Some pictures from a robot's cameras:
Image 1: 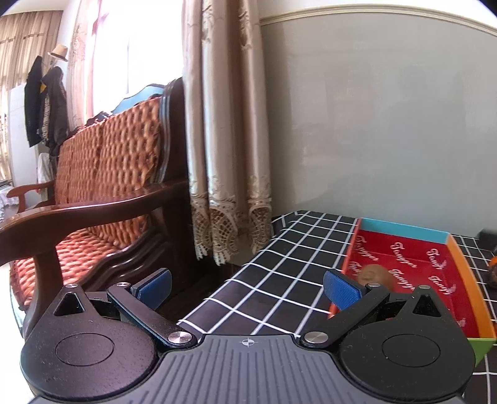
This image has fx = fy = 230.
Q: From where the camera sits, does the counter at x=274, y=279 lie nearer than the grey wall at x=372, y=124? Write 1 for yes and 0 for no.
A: 1
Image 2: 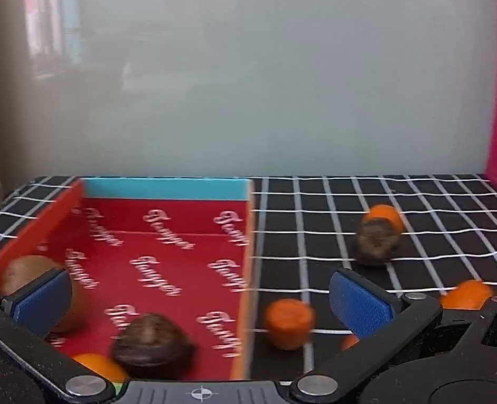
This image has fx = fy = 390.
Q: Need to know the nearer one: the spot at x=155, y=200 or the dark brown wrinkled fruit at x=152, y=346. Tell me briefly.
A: It looks like the dark brown wrinkled fruit at x=152, y=346 is nearer.
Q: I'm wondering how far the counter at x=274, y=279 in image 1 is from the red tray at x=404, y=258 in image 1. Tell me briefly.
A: Roughly 22.3cm.
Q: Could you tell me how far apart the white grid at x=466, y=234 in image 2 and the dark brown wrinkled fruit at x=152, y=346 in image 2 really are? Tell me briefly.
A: I get 32.6cm.
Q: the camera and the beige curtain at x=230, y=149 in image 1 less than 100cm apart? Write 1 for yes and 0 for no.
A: 1
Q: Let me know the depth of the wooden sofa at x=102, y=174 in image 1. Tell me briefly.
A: Its depth is about 80.4cm.
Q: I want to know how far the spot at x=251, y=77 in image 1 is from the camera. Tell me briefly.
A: Approximately 48.1cm.
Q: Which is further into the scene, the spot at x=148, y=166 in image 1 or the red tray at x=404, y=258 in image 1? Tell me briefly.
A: I'd go with the spot at x=148, y=166 in image 1.
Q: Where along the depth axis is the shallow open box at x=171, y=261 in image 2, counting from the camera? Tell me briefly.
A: 33.4cm from the camera.
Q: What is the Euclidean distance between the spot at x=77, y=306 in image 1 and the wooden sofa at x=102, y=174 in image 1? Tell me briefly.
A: Around 92.2cm.
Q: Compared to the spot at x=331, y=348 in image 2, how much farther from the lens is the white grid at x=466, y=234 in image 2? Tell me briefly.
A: Close to 12.4cm.
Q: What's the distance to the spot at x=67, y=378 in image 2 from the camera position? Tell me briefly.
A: I'd estimate 6.1cm.
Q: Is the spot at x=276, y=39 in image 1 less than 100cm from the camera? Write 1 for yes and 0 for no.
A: 1
